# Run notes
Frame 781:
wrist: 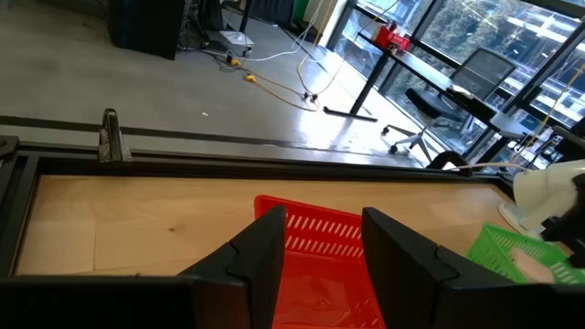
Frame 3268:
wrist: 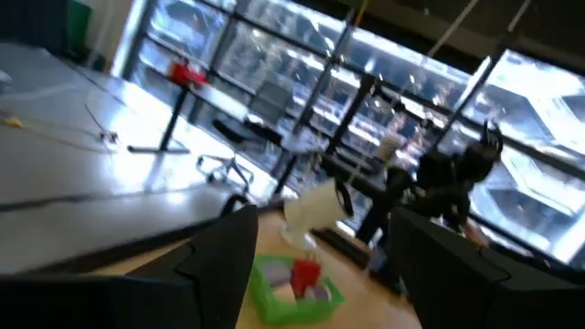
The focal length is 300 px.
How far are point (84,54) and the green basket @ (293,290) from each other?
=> Around 5.47 m.
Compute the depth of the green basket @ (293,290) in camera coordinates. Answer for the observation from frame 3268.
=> Around 0.48 m.
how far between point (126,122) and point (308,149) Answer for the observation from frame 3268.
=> Around 2.27 m.
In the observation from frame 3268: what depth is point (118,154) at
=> Around 2.58 m.
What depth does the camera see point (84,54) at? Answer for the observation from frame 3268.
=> Around 4.46 m.
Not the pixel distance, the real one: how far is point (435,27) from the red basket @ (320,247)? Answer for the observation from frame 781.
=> Around 4.20 m.
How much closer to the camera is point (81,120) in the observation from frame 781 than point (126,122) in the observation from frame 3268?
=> 1.79 m.
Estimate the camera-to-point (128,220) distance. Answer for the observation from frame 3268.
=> Around 1.88 m.
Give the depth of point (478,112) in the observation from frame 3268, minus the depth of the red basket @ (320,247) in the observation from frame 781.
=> 2.72 m.
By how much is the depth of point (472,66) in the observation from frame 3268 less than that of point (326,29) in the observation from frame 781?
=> 1.74 m.
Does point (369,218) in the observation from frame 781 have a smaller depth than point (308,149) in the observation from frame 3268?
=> Yes.
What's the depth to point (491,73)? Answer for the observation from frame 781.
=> Around 2.59 m.
